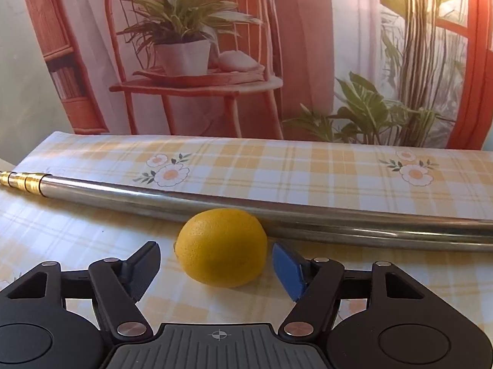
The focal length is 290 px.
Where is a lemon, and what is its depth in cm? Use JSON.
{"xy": [221, 245], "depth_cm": 17.1}
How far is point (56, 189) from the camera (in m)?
0.298
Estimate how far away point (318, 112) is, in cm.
58.5
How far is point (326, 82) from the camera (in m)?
0.531
